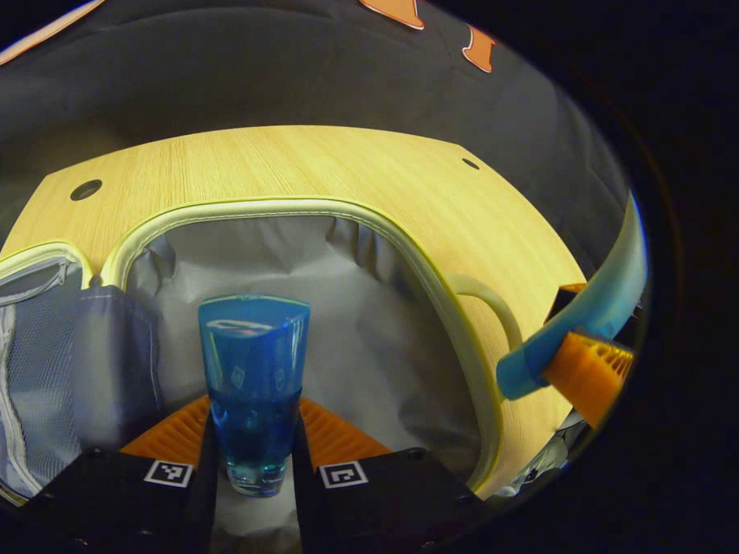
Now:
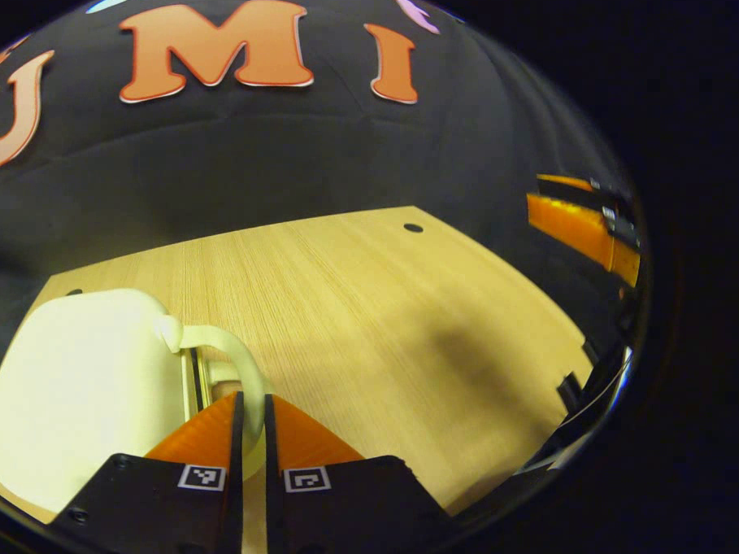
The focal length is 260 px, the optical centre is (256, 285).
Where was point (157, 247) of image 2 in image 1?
[220, 136]
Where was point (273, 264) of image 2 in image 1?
[378, 168]
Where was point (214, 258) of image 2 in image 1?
[309, 151]
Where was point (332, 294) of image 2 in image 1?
[445, 207]
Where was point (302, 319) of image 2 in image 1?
[437, 225]
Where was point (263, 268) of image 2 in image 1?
[372, 170]
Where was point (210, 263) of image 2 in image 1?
[310, 156]
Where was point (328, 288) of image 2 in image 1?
[438, 200]
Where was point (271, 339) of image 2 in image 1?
[426, 242]
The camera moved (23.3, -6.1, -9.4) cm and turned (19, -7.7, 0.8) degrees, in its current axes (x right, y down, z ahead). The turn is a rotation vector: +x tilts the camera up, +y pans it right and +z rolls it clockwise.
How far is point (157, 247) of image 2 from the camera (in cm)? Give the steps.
In image 1: (220, 136)
Lens distortion: too large to triangulate
Depth ≈ 59.5 cm
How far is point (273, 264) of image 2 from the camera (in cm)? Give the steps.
In image 1: (378, 168)
Lens distortion: too large to triangulate
Depth ≈ 49.7 cm
